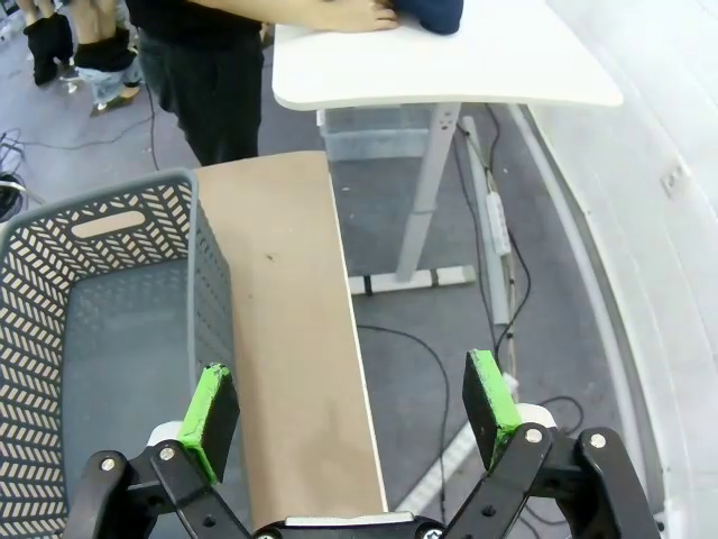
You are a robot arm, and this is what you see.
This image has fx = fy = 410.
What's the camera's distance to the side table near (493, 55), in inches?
approx. 23.1 in
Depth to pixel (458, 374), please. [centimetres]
approx. 106.2 cm
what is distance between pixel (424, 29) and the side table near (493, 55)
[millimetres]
approx. 129 mm
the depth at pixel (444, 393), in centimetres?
approx. 103.4 cm
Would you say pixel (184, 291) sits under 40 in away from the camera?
yes
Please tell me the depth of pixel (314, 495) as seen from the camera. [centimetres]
approx. 32.3 cm
